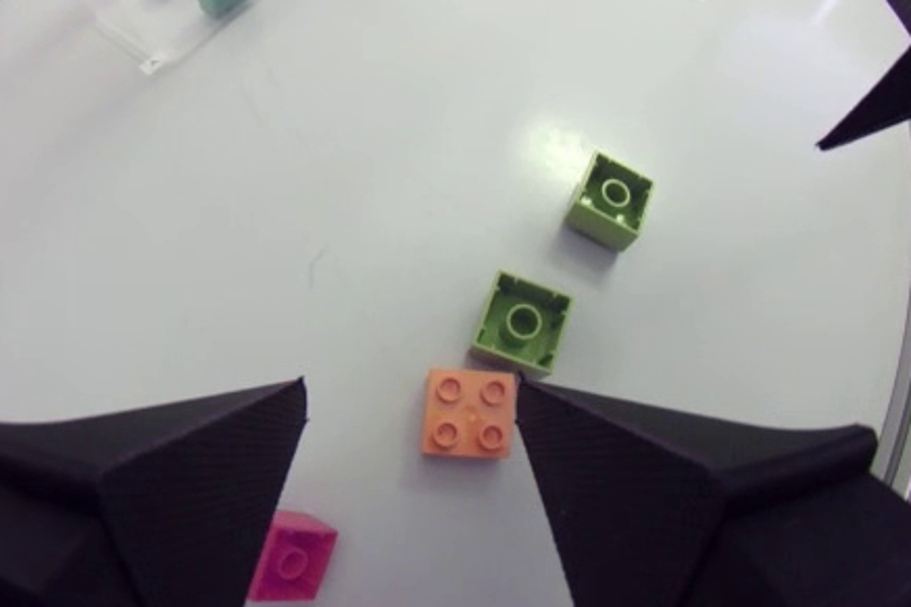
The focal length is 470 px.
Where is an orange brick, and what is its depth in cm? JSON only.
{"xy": [470, 416], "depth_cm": 16.1}
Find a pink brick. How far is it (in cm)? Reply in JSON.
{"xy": [294, 557], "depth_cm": 14.1}
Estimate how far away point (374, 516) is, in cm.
16.6
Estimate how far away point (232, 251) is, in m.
0.206
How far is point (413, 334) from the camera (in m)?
0.192
